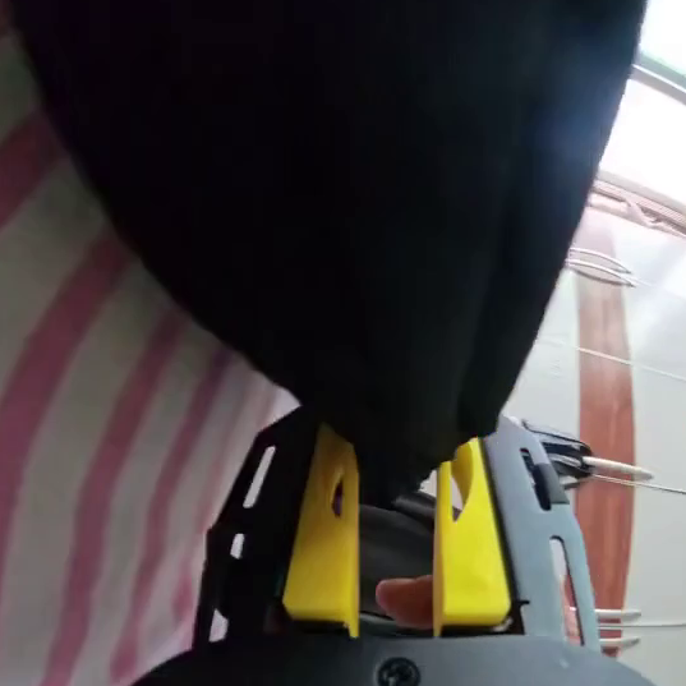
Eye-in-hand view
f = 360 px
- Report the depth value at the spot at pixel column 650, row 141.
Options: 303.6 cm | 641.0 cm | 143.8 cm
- 143.8 cm
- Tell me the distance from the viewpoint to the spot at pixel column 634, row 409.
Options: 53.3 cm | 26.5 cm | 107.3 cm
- 107.3 cm
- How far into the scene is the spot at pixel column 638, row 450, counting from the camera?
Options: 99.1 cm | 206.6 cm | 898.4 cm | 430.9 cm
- 99.1 cm
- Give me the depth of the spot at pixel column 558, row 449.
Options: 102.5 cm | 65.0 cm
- 102.5 cm
